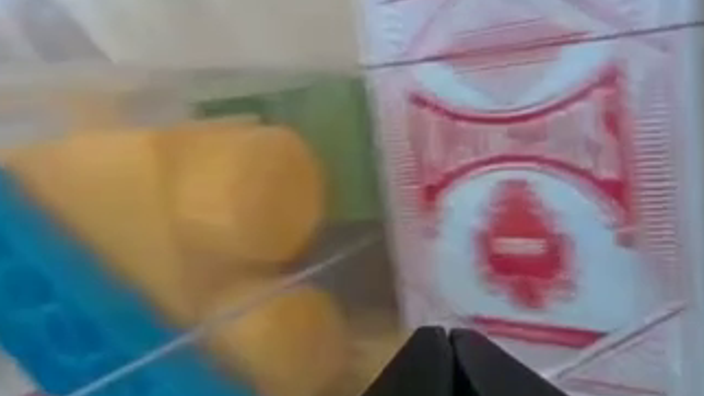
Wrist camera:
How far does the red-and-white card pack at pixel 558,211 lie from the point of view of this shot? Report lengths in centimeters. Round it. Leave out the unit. 13
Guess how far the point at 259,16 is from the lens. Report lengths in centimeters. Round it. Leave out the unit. 20
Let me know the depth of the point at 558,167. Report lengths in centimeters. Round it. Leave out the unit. 13
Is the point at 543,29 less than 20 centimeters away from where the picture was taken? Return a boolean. True
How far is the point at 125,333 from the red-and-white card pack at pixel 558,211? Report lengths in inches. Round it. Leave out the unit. 4
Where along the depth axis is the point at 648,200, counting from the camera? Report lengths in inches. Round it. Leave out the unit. 5
